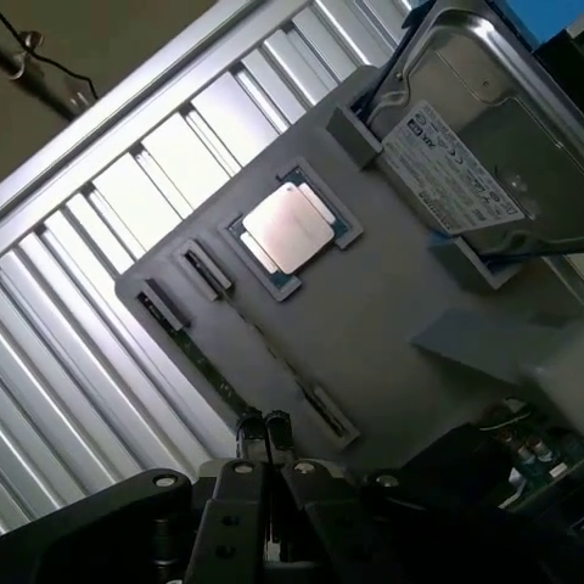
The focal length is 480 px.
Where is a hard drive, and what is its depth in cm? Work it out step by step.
Pixel: (470, 159)
Edges: (401, 47), (575, 251)
Apparent size = sqrt((575 - 401)^2 + (251 - 47)^2) = 268 px
Real size ≈ 10.0 cm
Depth = focal length * real size / apparent size = 480 * 10.0 / 268 = 17.9 cm
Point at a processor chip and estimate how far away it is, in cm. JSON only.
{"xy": [287, 226], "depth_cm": 27.1}
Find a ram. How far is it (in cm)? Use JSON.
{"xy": [205, 365], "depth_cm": 27.7}
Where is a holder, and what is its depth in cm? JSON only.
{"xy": [385, 330], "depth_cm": 28.2}
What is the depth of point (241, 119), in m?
0.293
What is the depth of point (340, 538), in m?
0.079
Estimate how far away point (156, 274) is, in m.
0.290
